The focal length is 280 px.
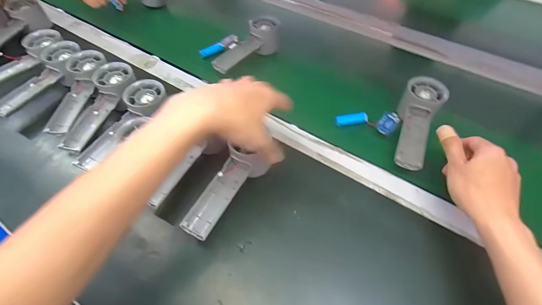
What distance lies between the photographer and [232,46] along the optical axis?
1.727ft

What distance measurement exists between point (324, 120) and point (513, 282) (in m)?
0.376

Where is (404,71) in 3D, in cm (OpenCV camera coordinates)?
(47.5, -28.9, 100.1)

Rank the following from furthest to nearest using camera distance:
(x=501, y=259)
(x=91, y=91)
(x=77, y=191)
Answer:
(x=91, y=91) → (x=501, y=259) → (x=77, y=191)

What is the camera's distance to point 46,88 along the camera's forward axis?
0.468 meters

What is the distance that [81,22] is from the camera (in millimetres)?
605

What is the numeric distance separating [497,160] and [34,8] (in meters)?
0.841

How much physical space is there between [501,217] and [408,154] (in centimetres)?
13.4

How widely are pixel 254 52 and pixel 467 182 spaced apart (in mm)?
411

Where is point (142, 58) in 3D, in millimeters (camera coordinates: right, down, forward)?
(-245, -178, 532)

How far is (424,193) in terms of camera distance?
37.5 centimetres

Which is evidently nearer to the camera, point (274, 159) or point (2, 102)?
point (274, 159)

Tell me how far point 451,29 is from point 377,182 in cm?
95.4

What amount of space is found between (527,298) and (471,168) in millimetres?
127

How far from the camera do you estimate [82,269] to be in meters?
0.219

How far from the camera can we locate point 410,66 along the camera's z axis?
39.74 inches

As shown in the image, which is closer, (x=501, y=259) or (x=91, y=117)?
(x=501, y=259)

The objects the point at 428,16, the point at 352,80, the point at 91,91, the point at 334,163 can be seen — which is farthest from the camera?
the point at 428,16

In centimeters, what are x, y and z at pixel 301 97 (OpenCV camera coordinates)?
(6.1, -11.1, 56.2)

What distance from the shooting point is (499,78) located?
1.611 feet

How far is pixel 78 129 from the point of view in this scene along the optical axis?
40.5cm

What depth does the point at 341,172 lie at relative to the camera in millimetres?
398
